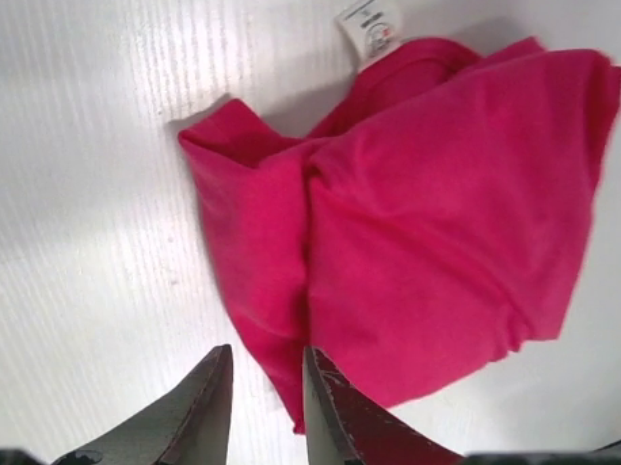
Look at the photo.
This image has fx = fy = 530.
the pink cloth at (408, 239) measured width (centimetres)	18.5
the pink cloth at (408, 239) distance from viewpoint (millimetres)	253
